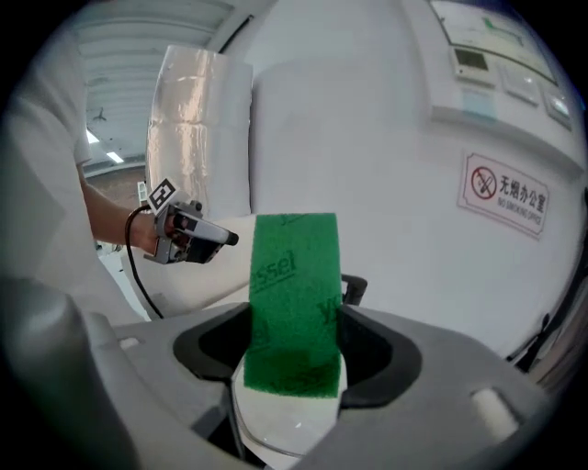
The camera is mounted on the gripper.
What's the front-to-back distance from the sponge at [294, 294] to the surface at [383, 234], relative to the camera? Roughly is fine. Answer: Relative to the camera, the surface at [383, 234] is deeper than the sponge at [294, 294] by 20cm.
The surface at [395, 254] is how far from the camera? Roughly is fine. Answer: The surface at [395, 254] sits 30cm from the camera.
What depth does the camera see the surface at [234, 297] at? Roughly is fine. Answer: From where the picture was taken, the surface at [234, 297] is about 44cm away.
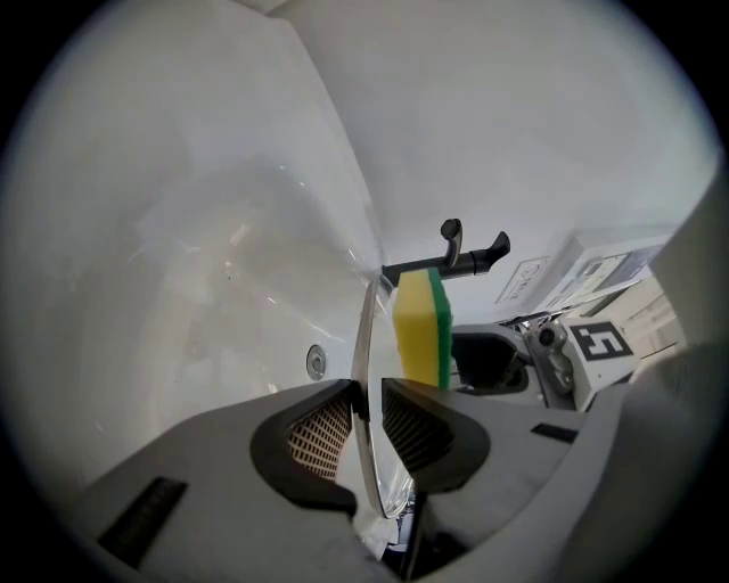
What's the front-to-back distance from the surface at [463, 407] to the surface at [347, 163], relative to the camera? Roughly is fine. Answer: Relative to the camera, the surface at [347, 163] is deeper than the surface at [463, 407] by 11cm.
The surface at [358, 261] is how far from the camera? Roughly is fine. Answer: The surface at [358, 261] sits 20cm from the camera.
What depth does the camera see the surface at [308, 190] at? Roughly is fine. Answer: From where the picture was taken, the surface at [308, 190] is about 12cm away.
